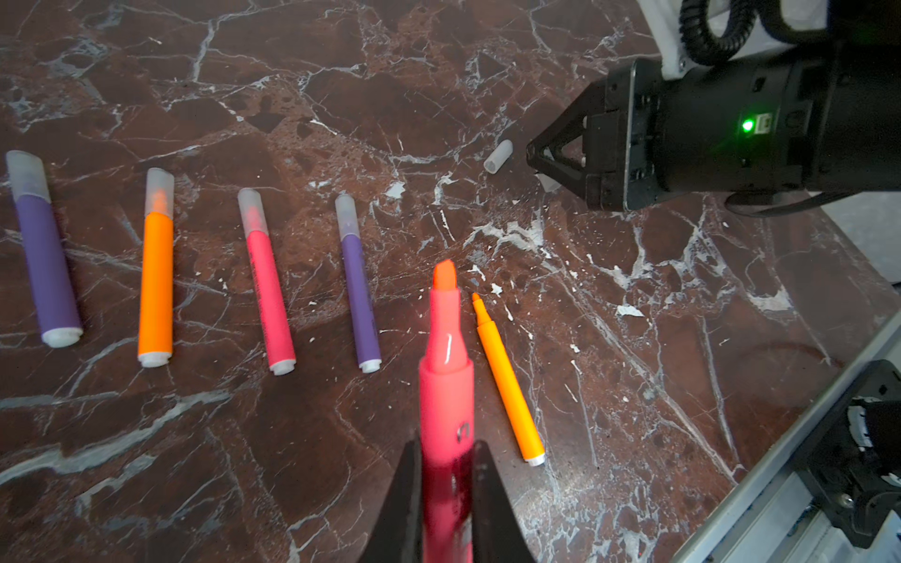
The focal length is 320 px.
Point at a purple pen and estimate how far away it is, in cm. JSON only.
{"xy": [352, 249], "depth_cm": 24.4}
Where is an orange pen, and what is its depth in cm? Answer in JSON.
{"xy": [505, 378], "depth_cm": 23.4}
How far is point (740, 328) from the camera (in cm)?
32.2
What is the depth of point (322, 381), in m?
0.217
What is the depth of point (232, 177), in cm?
25.7
